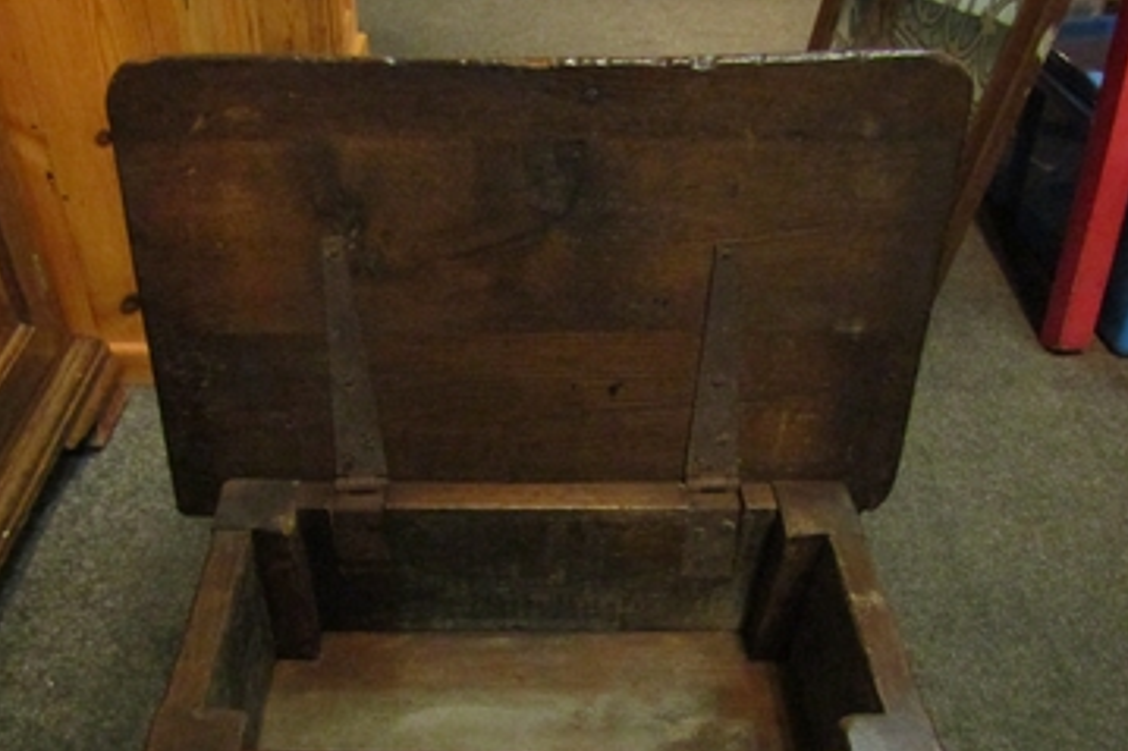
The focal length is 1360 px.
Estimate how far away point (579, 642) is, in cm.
81.0
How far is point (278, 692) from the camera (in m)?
0.777
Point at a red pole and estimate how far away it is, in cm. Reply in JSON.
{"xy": [1123, 114], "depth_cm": 128.9}
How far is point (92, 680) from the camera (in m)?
1.072
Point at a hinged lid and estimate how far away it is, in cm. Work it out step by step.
Pixel: (538, 262)
Opposite edges: (136, 262), (934, 256)
Apparent size = √((934 - 136)² + (262 - 256)²) = 798 px
Real size ≈ 41.5 cm
Distance = focal length × real size / apparent size = 1360 × 41.5 / 798 = 70.7 cm
